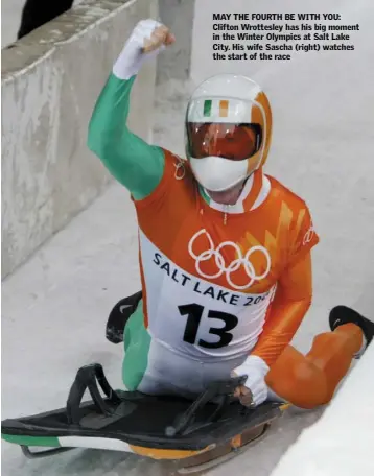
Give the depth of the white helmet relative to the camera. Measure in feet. 9.8 feet
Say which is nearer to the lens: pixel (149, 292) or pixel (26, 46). pixel (149, 292)
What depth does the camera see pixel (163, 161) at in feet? 10.2 feet
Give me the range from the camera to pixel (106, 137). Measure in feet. 9.6 feet
